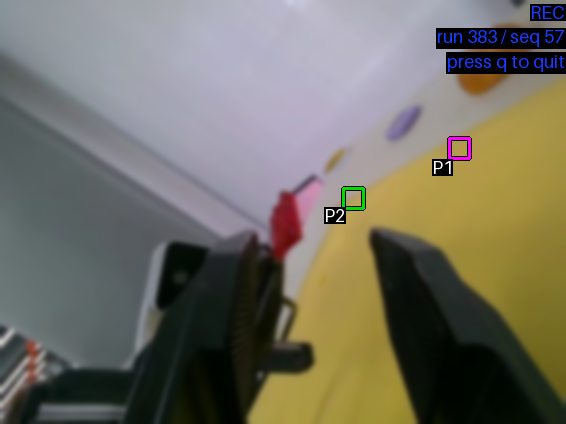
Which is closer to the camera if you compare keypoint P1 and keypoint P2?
keypoint P1
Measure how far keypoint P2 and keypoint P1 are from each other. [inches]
9.4 inches
